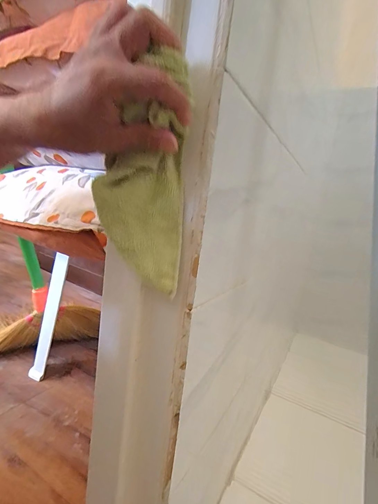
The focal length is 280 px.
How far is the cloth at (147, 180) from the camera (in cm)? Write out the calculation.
Endpoints: (162, 45), (146, 282)
Actual size ≈ 19.8 cm
Size in the image = sqrt((162 - 146)^2 + (282 - 45)^2) = 238 px
Distance = focal length * actual size / size in the image = 280 * 19.8 / 238 = 23.3 cm
